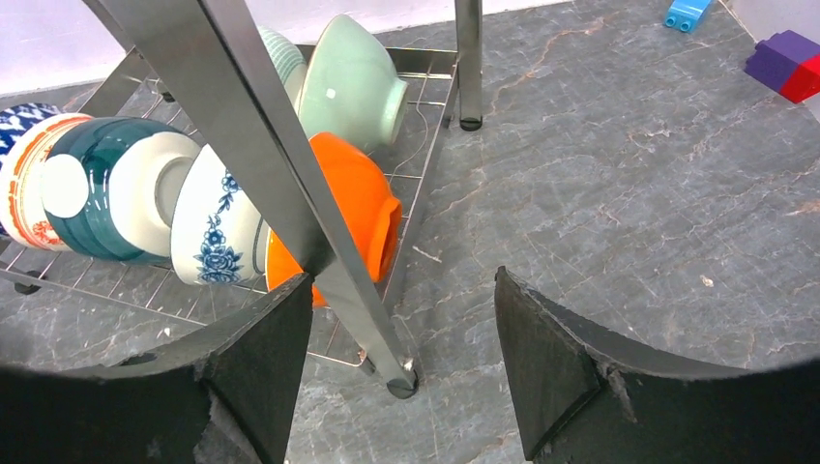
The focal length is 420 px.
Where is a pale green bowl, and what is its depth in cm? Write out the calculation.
Position in the image: (351, 101)
Edges: (308, 70), (406, 103)
Size in pixels = √((406 - 308)² + (103 - 70)²) = 103 px
Actual size ≈ 7.7 cm
Distance from the camera = focal length · actual size / size in pixels = 420 · 7.7 / 103 = 31.4 cm
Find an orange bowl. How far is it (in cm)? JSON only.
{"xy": [368, 203], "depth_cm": 23.9}
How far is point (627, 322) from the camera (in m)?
0.30
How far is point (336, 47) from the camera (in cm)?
28.7
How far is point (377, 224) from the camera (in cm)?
24.3
